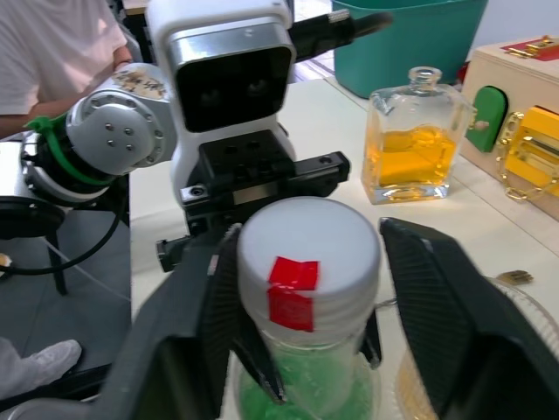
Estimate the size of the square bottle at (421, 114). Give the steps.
Physical size ≈ 14.2 cm
Edges: (411, 200), (427, 66)
Apparent size = √((427 − 411)² + (200 − 66)²) = 135 px
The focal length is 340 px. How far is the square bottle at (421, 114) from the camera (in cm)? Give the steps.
Distance from the camera = focal length × physical size ÷ apparent size = 340 × 14.2 ÷ 135 = 35.8 cm
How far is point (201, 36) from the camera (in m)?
0.100
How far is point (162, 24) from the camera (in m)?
0.099
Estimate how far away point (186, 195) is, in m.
0.132
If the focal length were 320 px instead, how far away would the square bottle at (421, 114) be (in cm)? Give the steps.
Distance from the camera = focal length × physical size ÷ apparent size = 320 × 14.2 ÷ 135 = 33.7 cm
